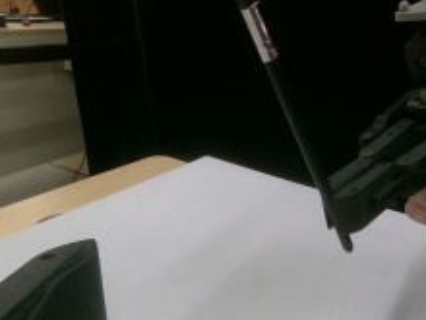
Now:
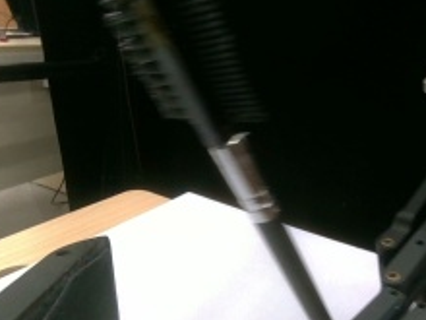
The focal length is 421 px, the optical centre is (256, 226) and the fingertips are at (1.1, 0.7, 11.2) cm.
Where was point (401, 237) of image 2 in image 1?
[377, 131]
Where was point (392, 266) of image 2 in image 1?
[367, 147]
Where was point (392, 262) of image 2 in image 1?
[368, 145]
